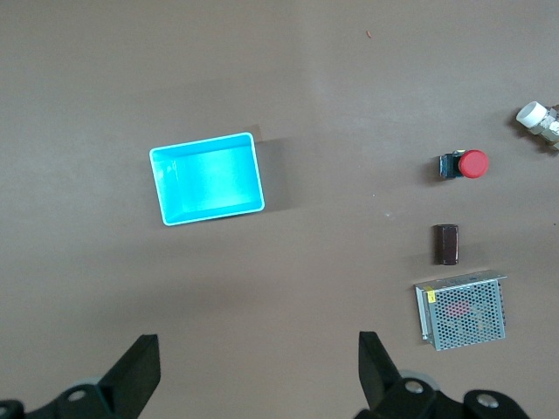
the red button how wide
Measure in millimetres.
~40mm
